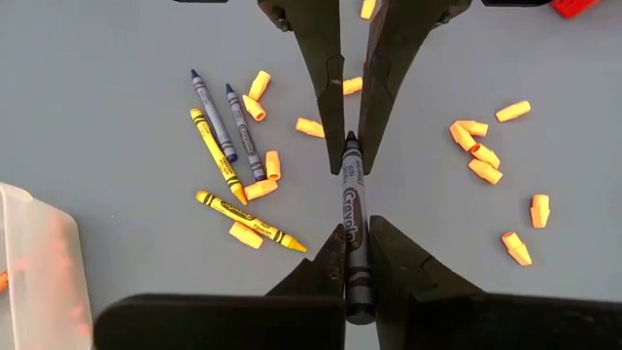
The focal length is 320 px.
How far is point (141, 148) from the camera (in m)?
0.26
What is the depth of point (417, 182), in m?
0.25
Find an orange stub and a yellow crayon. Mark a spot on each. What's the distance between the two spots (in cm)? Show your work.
Orange stub: at (517, 248), depth ≈ 23.1 cm
Yellow crayon: at (234, 184), depth ≈ 24.2 cm
Gap in the image plane ≈ 21.7 cm
Depth gap = 24.2 - 23.1 = 1.1 cm
Distance = sqrt(gap in the image plane^2 + depth gap^2) = sqrt(21.7^2 + 1.1^2) = 21.7 cm
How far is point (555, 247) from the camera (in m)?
0.24
